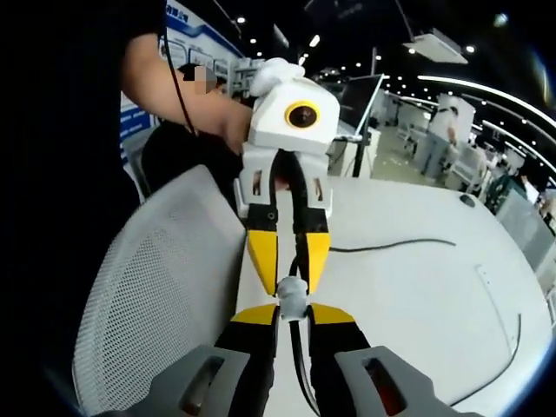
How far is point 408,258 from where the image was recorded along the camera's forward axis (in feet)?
1.055

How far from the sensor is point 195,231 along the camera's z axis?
10.35 inches

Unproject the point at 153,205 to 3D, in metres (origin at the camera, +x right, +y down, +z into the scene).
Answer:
(-0.178, -0.015, 0.200)

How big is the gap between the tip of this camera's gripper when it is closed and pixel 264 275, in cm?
2.7

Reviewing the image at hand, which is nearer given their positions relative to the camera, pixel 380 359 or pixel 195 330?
pixel 380 359

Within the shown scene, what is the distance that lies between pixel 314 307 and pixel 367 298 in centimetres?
20.9

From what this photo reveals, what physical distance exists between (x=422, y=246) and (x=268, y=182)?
405 millimetres

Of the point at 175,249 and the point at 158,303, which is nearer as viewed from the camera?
the point at 158,303

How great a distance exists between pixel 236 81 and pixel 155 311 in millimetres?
4187

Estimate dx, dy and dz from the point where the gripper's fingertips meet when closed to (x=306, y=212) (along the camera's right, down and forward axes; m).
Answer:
(0.013, -0.065, 0.027)

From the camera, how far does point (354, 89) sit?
21.97 inches

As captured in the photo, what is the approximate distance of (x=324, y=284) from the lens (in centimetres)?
28.2

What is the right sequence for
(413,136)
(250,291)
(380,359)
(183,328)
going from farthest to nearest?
1. (413,136)
2. (250,291)
3. (183,328)
4. (380,359)

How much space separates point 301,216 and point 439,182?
364.3 centimetres

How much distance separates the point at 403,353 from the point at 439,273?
0.687 ft

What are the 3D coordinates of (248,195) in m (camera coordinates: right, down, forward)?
(-0.031, -0.018, 0.149)

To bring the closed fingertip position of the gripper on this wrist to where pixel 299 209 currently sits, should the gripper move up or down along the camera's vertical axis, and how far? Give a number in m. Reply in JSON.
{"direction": "up", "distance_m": 0.068}

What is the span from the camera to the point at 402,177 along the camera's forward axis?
2489mm

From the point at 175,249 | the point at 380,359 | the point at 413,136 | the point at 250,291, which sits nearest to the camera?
the point at 380,359

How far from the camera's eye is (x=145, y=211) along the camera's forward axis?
18.7cm

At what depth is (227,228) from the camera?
1.111 ft

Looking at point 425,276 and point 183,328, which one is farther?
point 425,276

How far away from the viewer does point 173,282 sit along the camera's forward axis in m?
0.195

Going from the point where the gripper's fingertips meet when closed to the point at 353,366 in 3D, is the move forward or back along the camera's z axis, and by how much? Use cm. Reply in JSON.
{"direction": "back", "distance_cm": 8.2}

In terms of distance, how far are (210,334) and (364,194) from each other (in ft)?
1.722

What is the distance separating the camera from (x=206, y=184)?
0.305m

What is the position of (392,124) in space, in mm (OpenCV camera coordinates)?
(3075, -2667, 4212)
